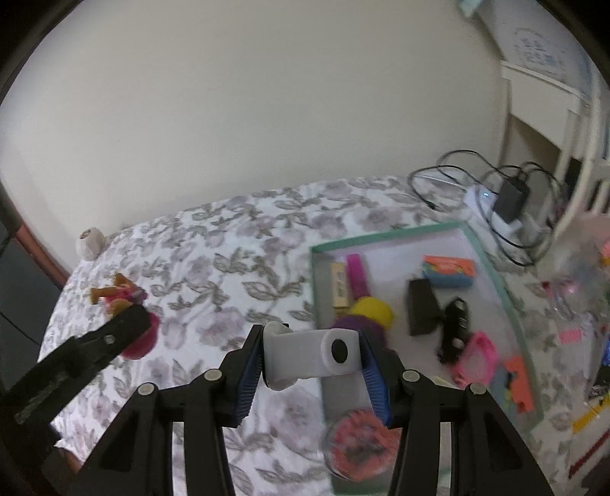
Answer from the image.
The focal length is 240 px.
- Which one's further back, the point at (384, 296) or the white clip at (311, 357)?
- The point at (384, 296).
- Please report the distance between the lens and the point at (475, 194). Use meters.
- 0.309 m.
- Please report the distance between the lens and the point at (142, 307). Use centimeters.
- 11.5 cm.
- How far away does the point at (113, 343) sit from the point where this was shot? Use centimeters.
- 8.5 cm.
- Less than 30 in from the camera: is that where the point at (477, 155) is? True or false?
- True.
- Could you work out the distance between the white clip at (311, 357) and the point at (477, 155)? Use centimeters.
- 56.8 cm.
